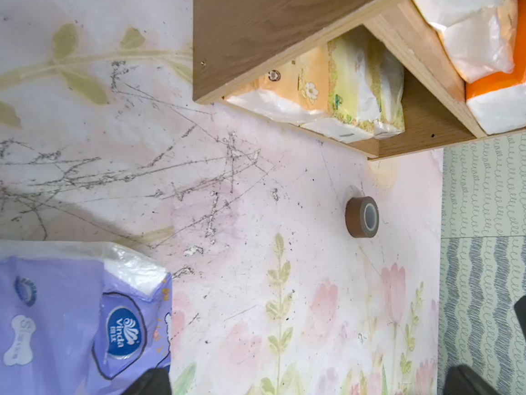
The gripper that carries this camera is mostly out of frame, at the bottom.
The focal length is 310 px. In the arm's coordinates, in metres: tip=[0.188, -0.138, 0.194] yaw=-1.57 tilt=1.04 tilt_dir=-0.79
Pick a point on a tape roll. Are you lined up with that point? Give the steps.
Tape roll: pixel (363, 214)
Where the gripper would land, going straight down: (128, 330)
Error right in the image ≈ 0.301 m
Error up in the image ≈ 0.105 m
Image right, in the arm's axes = (cos(yaw), sin(yaw)) = (cos(-1.57), sin(-1.57)) = (0.001, -1.000)
Image up, in the arm's axes = (-sin(yaw), cos(yaw)) = (1.000, 0.001)
Move = error right × image right + error up × image up = 0.301 × (0.001, -1.000) + 0.105 × (1.000, 0.001) = (0.105, -0.301) m
New position = tip + move = (0.188, -0.138) + (0.105, -0.301) = (0.293, -0.439) m
Distance to move = √(0.105² + (-0.301)²) = 0.319 m
Lined up (within 0.02 m)? 0.319 ≥ 0.02, so no
